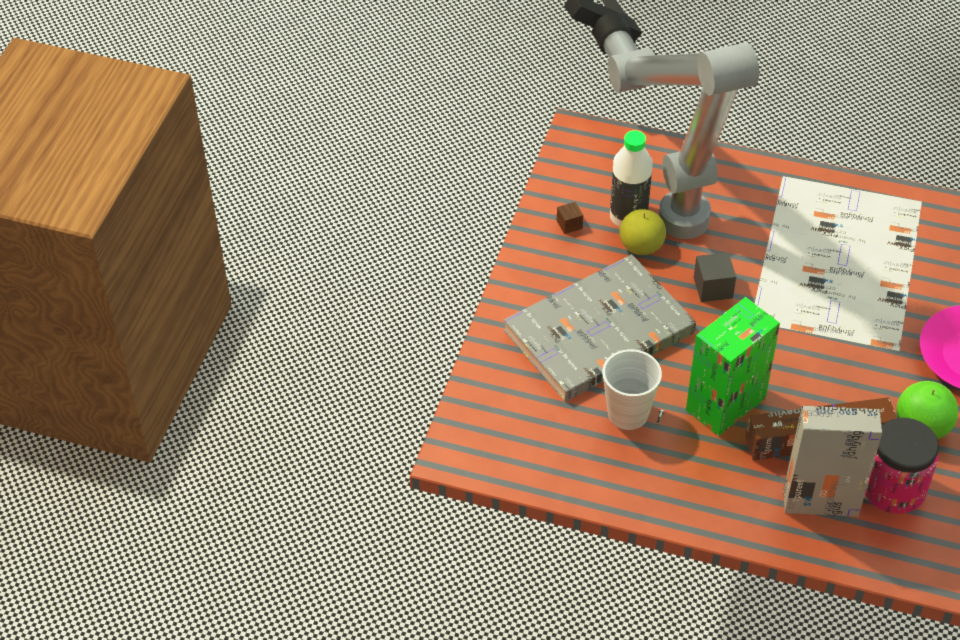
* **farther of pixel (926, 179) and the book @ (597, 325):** pixel (926, 179)
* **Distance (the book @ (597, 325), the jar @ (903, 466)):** 0.48 m
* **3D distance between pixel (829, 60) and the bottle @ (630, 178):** 1.75 m
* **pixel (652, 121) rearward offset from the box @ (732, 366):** 1.74 m
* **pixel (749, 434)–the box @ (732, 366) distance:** 0.13 m
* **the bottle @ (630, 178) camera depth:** 2.56 m
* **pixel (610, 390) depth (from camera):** 2.34 m
